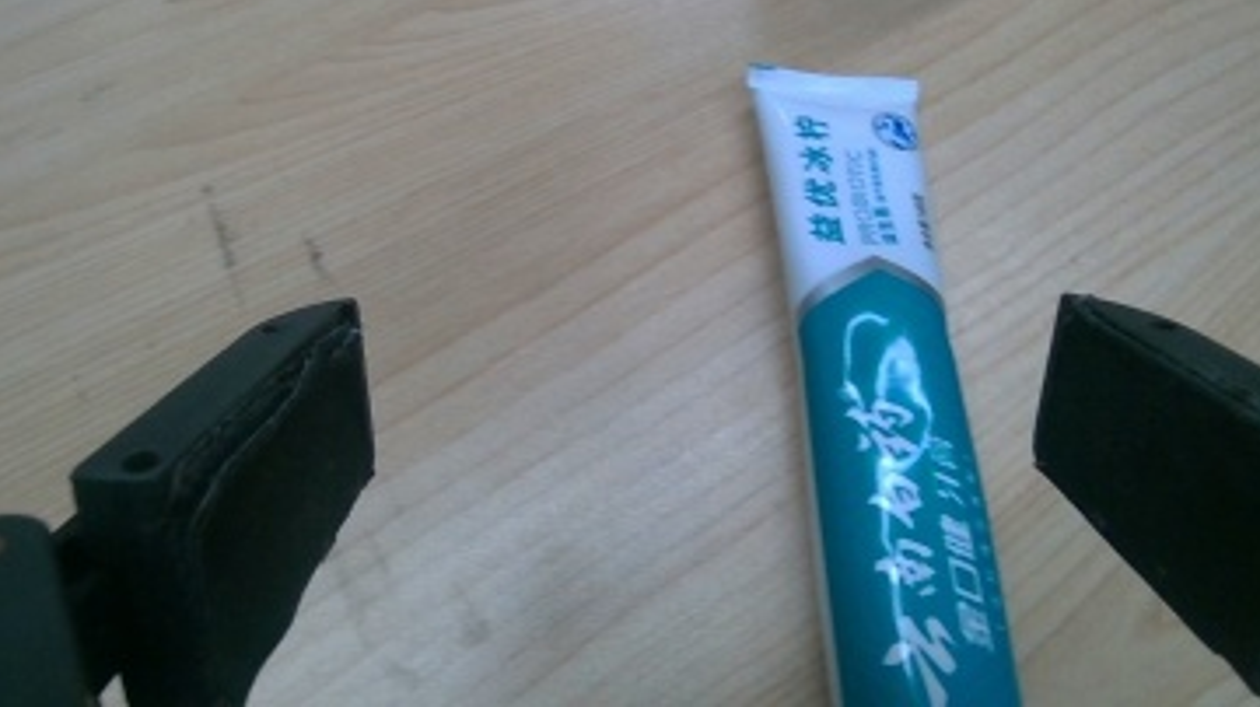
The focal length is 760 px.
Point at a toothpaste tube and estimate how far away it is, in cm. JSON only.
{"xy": [908, 589], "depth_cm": 13.0}
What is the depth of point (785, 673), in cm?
14.6
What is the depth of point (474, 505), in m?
0.165
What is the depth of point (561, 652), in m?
0.150
